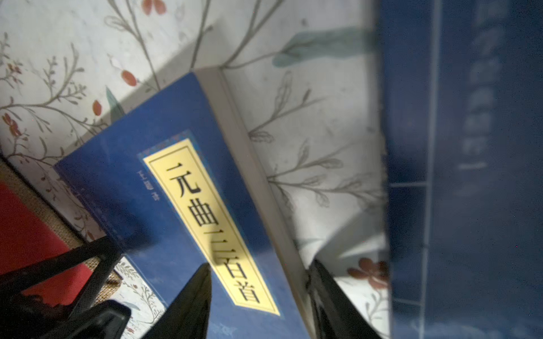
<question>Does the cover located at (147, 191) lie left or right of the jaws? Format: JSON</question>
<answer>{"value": "left"}</answer>
